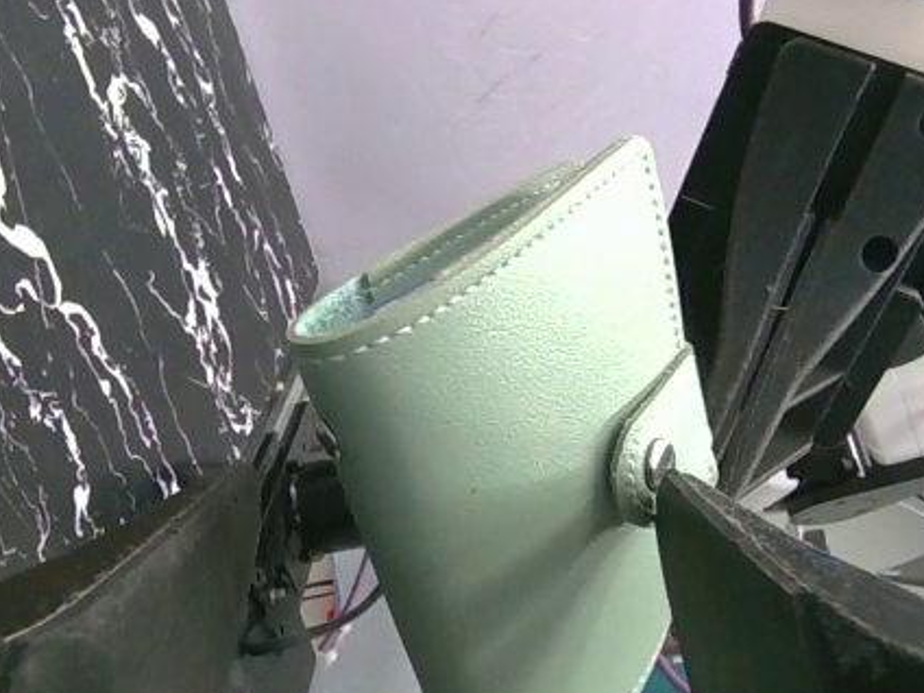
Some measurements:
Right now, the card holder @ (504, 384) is 3.1cm from the gripper tips.
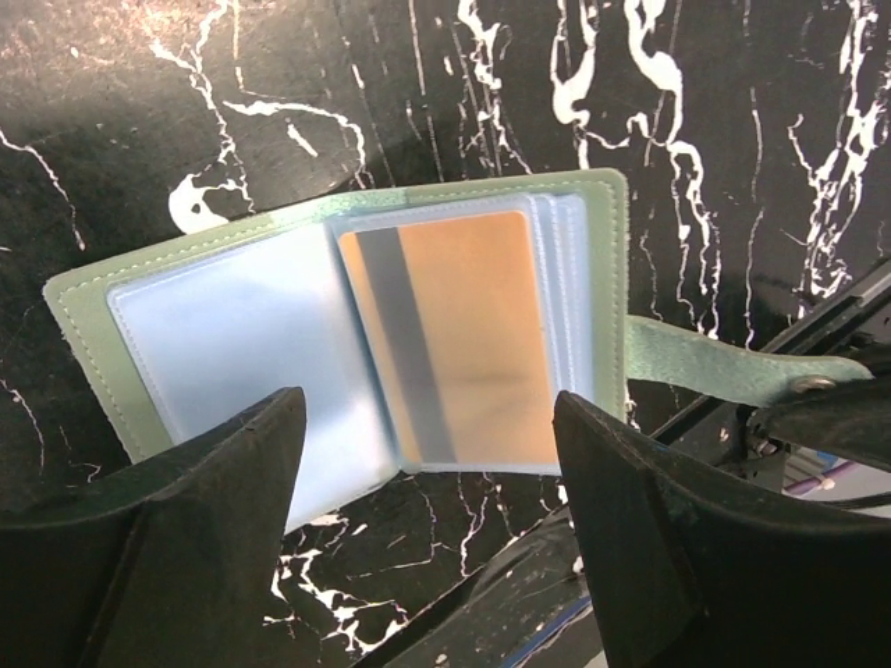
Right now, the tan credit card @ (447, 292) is 3.3cm from the gripper tips.
